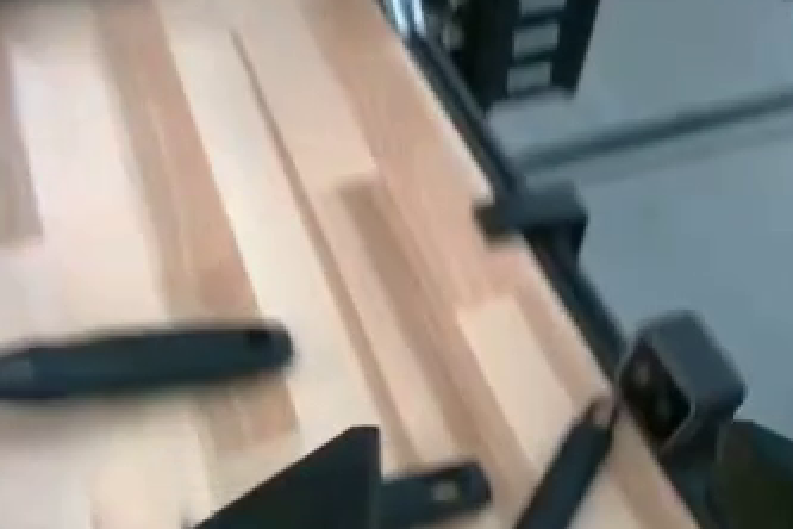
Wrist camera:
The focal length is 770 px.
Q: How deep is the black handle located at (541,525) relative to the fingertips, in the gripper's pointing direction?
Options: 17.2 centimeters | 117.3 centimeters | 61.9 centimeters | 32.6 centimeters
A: 17.2 centimeters
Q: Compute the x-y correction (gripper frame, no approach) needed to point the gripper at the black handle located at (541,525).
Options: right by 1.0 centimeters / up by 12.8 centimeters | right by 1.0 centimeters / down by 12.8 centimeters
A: right by 1.0 centimeters / down by 12.8 centimeters
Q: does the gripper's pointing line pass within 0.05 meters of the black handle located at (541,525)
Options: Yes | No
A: No
